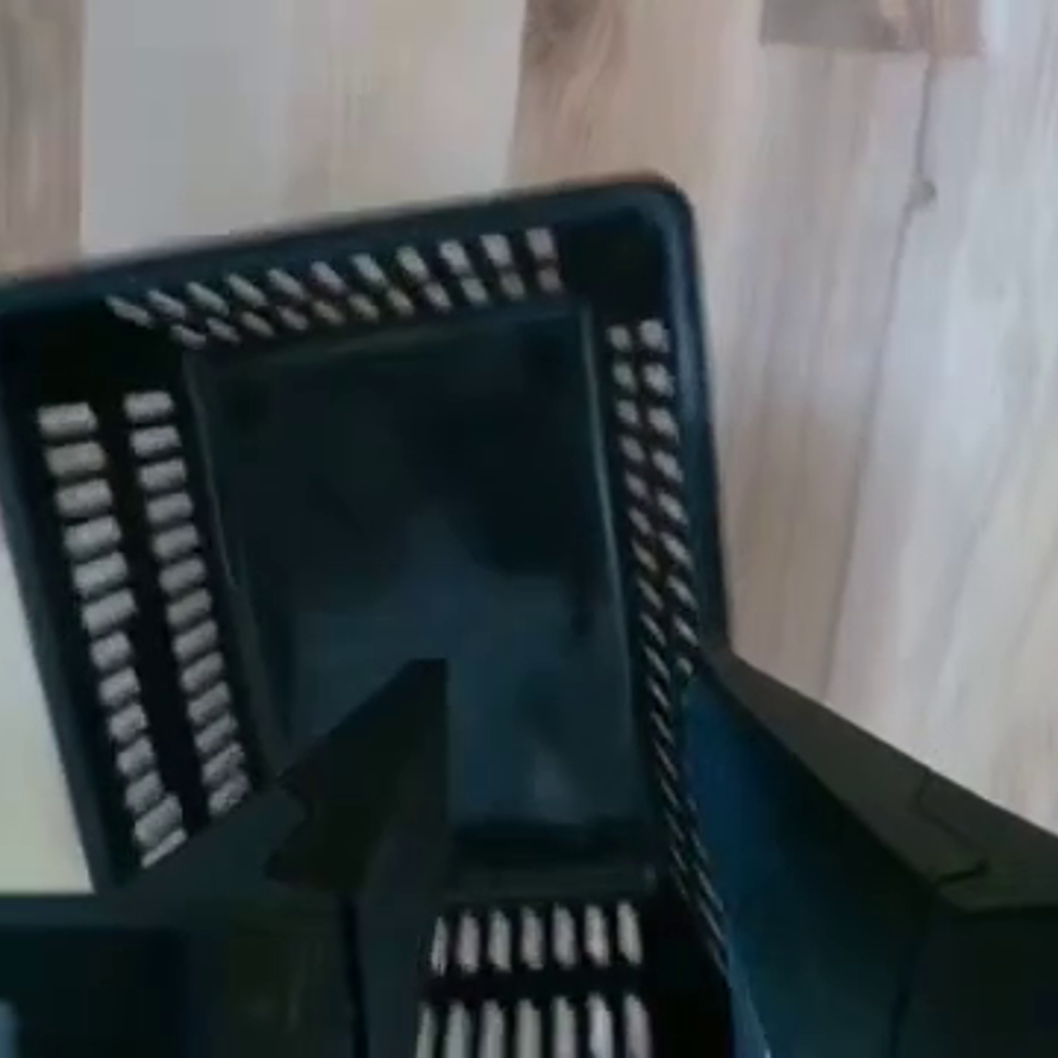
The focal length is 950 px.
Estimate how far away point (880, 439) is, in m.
0.185
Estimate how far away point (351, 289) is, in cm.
16.0
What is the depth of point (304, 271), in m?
0.145
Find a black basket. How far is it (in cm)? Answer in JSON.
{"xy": [342, 427], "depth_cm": 19.6}
